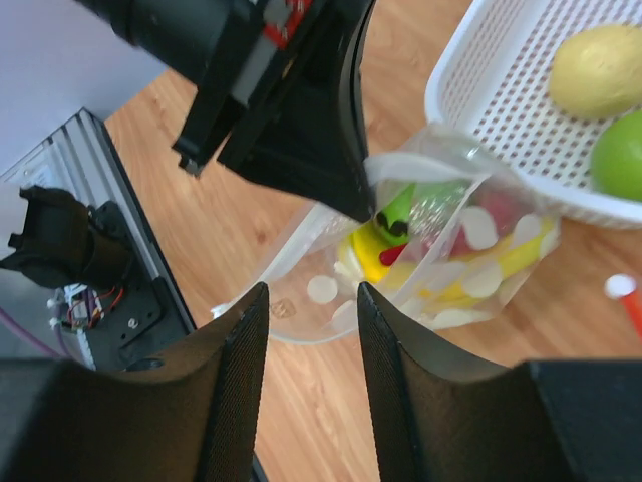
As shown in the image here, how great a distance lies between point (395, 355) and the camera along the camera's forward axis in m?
0.081

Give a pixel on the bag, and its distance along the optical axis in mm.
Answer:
[401, 276], 234 mm

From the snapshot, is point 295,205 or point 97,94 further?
point 97,94

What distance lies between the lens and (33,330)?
1.651ft

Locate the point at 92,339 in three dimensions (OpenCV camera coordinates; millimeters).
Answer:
(-270, 121, 464)

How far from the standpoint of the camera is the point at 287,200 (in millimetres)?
444

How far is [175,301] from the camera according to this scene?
0.454 metres

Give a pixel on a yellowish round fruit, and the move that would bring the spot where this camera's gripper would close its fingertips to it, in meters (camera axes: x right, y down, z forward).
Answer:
(599,70), offset (0.228, -0.156, 0.159)

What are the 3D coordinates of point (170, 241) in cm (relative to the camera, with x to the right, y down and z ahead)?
(-18.2, 0.3, 48.2)

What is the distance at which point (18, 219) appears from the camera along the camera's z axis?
340 mm

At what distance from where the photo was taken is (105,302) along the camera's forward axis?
47.0 cm

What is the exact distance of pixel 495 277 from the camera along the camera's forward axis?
0.265 meters

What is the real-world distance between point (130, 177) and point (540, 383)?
590 mm

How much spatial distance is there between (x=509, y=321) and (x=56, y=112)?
695 mm

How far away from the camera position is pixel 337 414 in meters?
0.352

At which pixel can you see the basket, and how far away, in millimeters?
[502, 95], 395 millimeters

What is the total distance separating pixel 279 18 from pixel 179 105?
0.501 metres

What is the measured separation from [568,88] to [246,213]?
33.8 centimetres

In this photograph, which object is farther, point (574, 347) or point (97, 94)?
point (97, 94)

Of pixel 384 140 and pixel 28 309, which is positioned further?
pixel 28 309
